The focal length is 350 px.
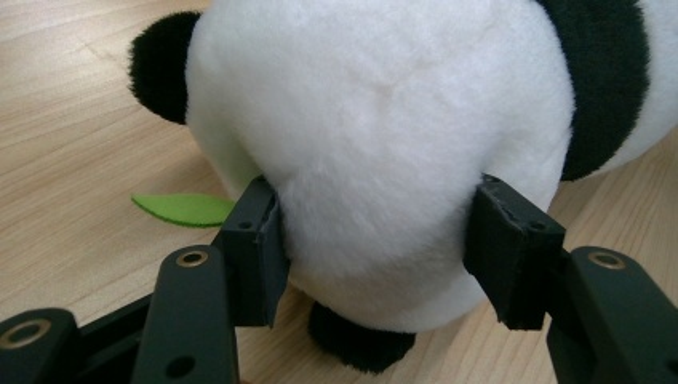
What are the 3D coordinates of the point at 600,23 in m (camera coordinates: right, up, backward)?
(0.081, 0.052, -0.106)

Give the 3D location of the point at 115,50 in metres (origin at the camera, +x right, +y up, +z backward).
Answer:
(-0.117, 0.074, -0.180)

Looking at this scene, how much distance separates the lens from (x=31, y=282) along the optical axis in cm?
11.8

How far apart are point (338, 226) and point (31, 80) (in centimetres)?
17.2

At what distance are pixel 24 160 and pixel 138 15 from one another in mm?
107

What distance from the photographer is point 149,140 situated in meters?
0.159

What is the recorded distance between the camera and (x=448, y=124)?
7.3 cm

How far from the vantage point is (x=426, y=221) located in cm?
7.6

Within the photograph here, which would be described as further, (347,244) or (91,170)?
(91,170)

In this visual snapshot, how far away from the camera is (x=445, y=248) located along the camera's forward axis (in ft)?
0.269

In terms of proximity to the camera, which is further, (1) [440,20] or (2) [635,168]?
(2) [635,168]

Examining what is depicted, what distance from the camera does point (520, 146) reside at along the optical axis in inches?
3.32

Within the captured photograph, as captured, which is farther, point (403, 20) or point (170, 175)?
point (170, 175)

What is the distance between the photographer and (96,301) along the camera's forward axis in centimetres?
12.1

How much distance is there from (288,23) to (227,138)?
0.033m

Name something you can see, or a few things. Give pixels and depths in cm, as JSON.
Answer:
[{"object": "green felt leaf", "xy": [183, 210], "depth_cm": 14.6}]

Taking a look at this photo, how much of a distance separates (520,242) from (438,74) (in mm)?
37

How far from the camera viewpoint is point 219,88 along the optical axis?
7.9 centimetres
